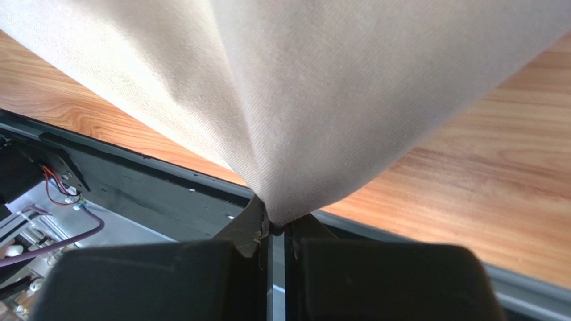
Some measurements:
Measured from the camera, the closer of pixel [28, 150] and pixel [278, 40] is pixel [278, 40].
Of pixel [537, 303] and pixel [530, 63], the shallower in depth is pixel [530, 63].
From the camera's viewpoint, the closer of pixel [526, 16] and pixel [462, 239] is pixel [526, 16].
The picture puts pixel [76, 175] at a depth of 37 centimetres.
